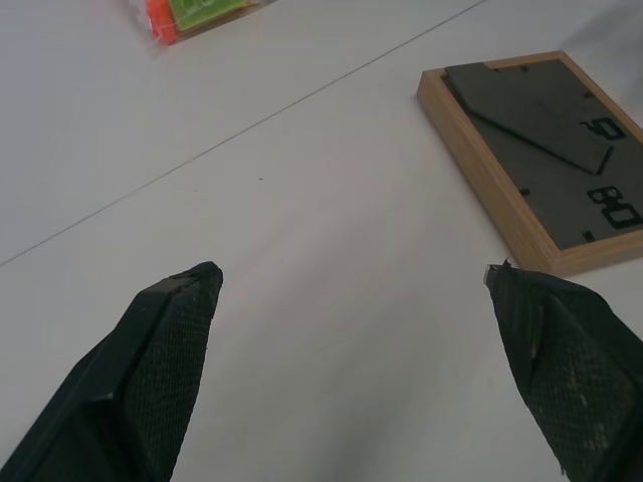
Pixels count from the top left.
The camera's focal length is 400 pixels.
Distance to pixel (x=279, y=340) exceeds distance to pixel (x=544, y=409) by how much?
by 120 mm

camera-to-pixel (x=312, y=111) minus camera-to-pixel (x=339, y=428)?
It's 122 mm farther away.

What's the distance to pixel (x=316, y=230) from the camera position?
It's roughly 237 mm from the lens.

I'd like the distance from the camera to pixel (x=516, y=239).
The camera is 224 mm from pixel (x=516, y=239).

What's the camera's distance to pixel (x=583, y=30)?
Approximately 351 mm.

